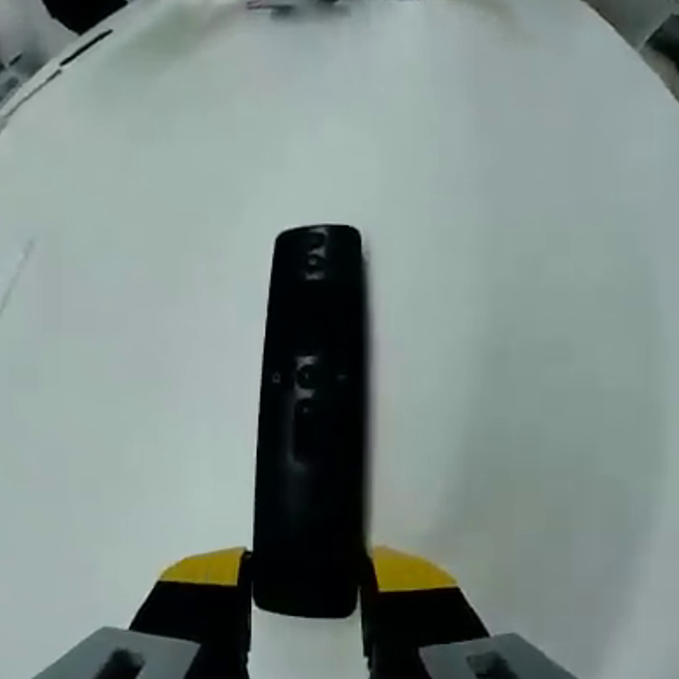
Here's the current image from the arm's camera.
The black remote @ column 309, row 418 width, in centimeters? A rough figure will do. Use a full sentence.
Edge to edge, the black remote @ column 309, row 418 spans 4 centimeters.
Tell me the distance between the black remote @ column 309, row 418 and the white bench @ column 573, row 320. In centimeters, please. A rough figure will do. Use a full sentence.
The actual distance between the black remote @ column 309, row 418 and the white bench @ column 573, row 320 is close to 13 centimeters.
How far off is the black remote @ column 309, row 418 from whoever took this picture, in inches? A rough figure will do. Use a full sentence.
The black remote @ column 309, row 418 appears at a camera distance of 5 inches.
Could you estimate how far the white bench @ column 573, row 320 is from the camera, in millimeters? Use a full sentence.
The camera is separated from the white bench @ column 573, row 320 by 135 millimeters.
